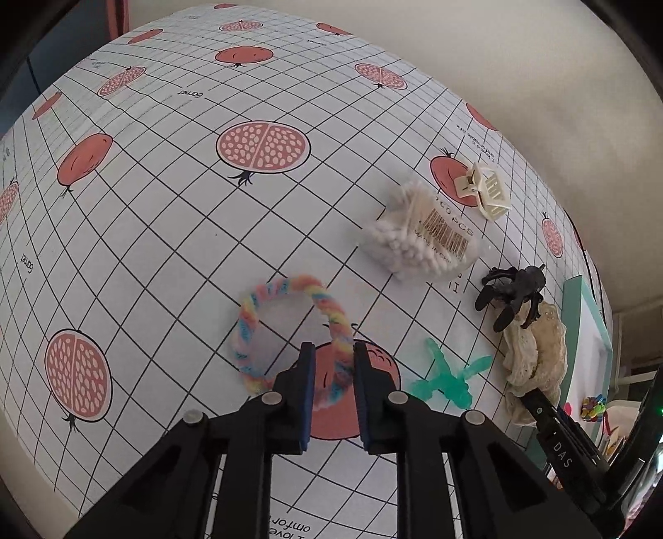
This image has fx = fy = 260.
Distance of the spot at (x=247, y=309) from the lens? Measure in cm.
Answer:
about 13.4 cm
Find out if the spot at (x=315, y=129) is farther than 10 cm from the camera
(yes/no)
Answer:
yes
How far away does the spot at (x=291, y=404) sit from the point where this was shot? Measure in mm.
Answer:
about 75 mm
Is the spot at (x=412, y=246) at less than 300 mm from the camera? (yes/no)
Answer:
yes
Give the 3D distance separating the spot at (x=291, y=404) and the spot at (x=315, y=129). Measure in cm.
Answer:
about 19.9 cm
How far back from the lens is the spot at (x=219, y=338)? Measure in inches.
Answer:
about 5.0 in
